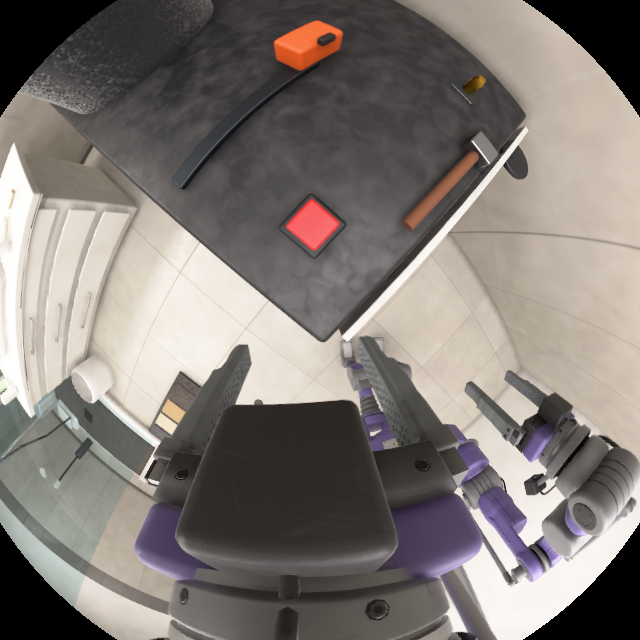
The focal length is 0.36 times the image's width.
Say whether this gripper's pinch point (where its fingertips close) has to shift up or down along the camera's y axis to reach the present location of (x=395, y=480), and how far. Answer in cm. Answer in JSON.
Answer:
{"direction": "down", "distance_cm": 1.8}

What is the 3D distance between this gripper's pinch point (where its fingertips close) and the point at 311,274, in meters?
0.189

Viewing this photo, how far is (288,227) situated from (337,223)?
6.5 centimetres

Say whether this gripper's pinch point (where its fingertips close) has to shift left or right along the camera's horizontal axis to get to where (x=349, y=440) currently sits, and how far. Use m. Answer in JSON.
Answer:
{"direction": "right", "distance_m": 0.017}

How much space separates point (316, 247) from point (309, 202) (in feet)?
0.205

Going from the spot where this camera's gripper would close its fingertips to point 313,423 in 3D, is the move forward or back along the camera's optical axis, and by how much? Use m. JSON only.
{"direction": "back", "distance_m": 0.125}

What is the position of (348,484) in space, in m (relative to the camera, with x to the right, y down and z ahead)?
(0.004, 0.024, 0.028)

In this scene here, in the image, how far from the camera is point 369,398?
90.0 centimetres

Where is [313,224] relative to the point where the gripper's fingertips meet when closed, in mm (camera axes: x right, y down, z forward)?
(3, -149, 117)

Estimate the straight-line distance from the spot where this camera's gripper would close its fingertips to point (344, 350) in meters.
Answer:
1.236

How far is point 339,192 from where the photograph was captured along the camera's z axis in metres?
0.296

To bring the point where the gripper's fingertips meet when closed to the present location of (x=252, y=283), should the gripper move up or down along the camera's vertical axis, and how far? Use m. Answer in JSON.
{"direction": "up", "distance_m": 0.078}

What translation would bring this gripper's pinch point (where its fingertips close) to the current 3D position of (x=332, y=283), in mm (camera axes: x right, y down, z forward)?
(31, -77, 172)

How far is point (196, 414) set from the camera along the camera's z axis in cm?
8.5

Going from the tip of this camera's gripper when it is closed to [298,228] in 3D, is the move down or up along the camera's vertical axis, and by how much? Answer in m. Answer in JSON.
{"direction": "up", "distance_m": 0.144}

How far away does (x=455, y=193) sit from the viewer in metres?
0.300

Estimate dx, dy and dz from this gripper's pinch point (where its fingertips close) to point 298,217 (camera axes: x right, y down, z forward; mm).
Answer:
(-16, -158, 113)

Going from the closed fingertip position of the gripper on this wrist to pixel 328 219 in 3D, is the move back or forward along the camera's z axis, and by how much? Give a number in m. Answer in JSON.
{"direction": "forward", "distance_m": 0.116}

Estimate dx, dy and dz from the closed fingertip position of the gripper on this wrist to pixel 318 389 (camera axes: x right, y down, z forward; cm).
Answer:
(0.2, 45.0, 133.8)

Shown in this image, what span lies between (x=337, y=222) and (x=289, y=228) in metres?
0.064
